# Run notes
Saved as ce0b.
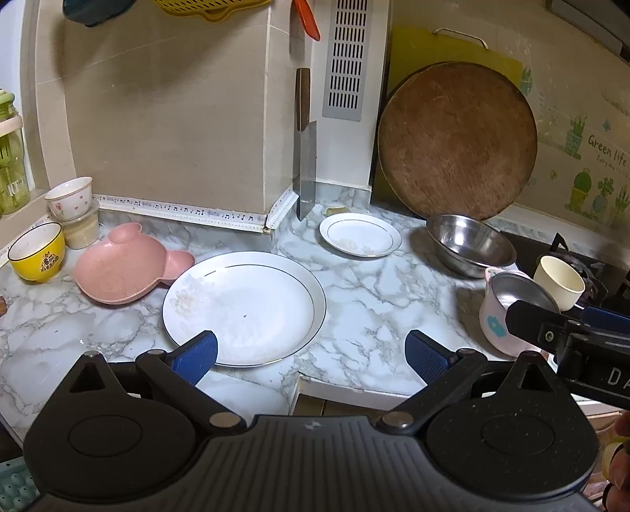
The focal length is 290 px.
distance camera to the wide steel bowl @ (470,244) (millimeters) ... 537
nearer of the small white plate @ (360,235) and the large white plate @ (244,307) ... large white plate
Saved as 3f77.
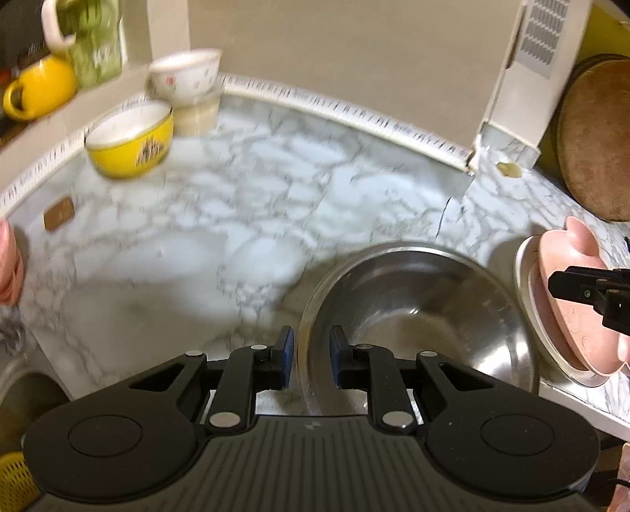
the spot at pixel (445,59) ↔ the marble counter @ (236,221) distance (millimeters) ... 294
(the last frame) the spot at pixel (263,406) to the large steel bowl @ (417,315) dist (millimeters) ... 133
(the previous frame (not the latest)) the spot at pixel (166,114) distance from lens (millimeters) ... 375
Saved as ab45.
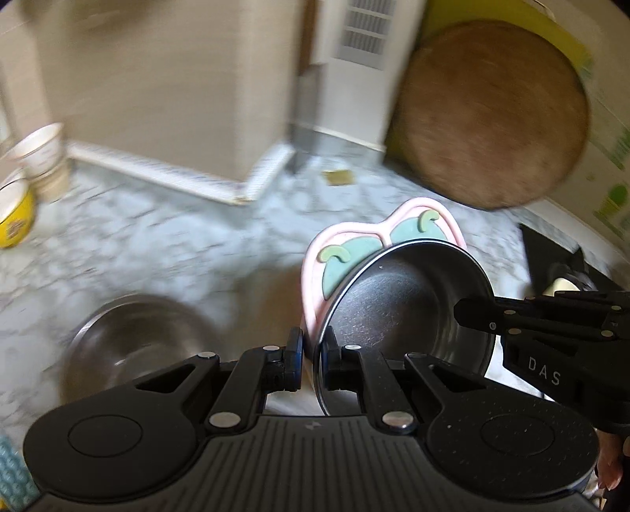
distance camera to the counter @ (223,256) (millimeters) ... 370
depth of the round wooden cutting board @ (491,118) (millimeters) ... 374
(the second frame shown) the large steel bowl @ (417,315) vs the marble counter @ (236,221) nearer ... large steel bowl
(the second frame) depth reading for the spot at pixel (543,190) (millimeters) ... 425
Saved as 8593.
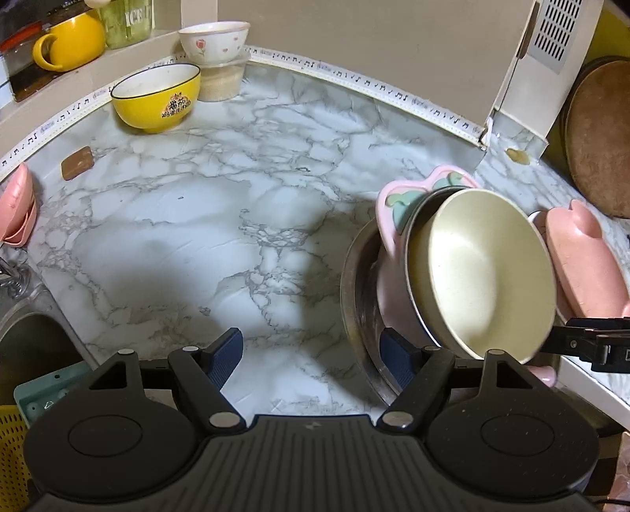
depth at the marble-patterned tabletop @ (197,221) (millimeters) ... 257
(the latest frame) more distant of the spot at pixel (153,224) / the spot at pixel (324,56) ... spot at pixel (324,56)
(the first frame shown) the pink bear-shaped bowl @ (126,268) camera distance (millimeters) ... 424
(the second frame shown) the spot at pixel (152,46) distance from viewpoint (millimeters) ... 321
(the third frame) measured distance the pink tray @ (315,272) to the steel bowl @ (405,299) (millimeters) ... 71
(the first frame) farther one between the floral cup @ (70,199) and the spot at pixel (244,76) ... floral cup @ (70,199)
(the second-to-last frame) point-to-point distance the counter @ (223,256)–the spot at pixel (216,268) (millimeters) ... 21
